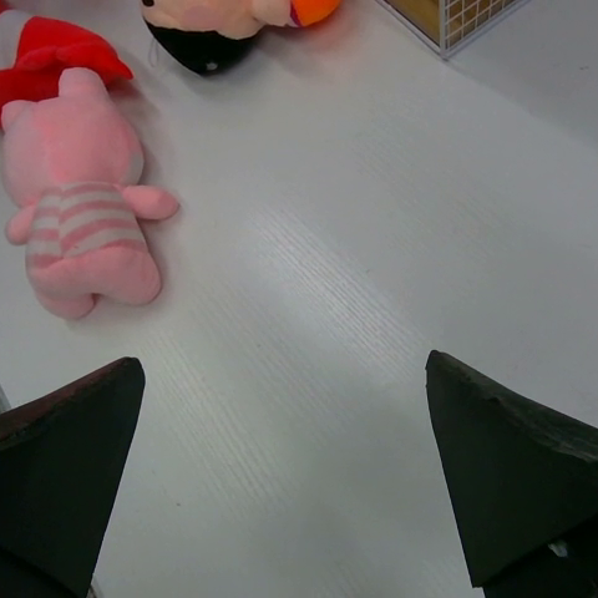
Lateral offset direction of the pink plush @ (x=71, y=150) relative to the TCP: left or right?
Left
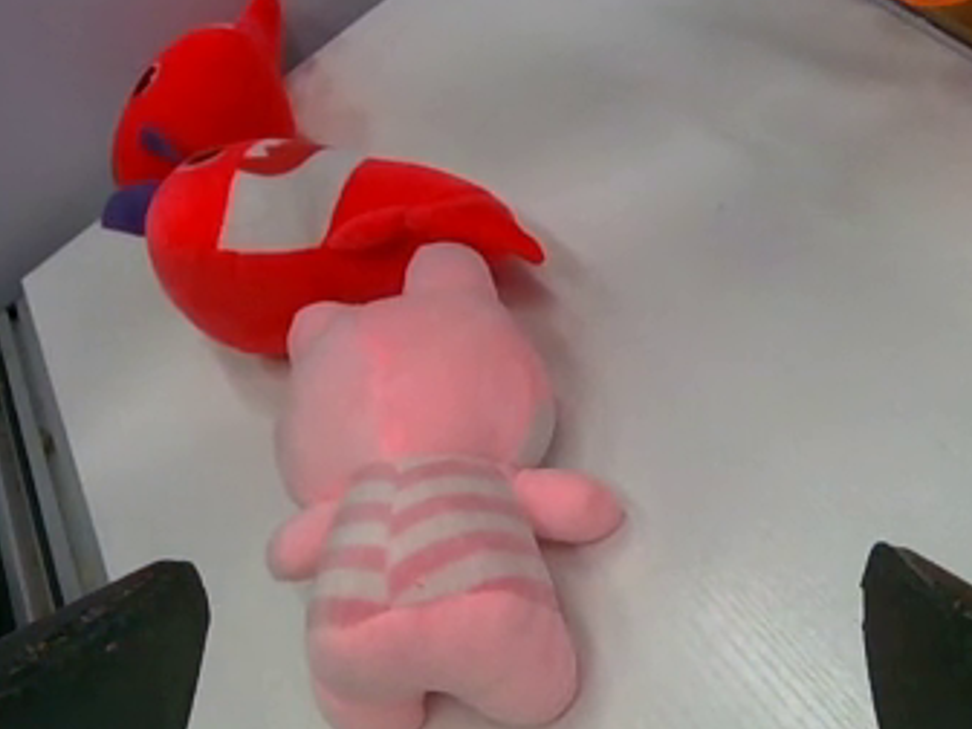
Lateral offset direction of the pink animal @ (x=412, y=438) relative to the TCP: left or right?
Left
